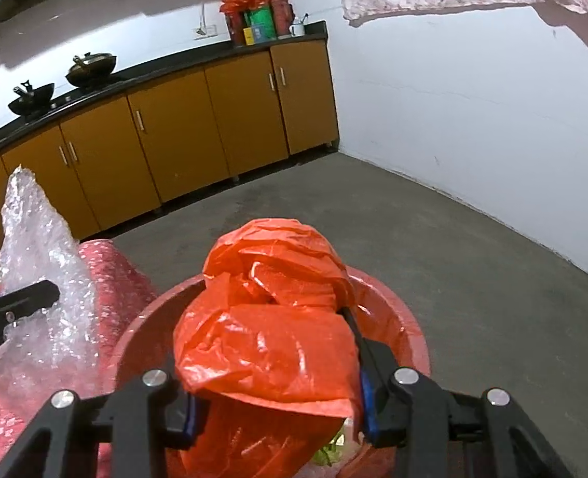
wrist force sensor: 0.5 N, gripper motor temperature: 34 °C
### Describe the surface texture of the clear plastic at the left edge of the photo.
Crinkled and shiny

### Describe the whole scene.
A gripper holds a crumpled orange-red plastic bag over a round red basin. Behind it is a bare grey floor, with a row of brown cabinets under a dark countertop and white walls. Two dark pans and some colourful containers sit on the countertop, and clear plastic and a red patterned cloth are at the left.

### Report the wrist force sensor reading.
0.5 N

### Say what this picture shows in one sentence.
A gripper is holding an orange-red plastic bag above a red basin in a room with brown cabinets and a grey floor.

### What's the distance from my viewpoint to the orange plastic bag at (268, 353)? Tell me briefly.
Depth: 79 mm.

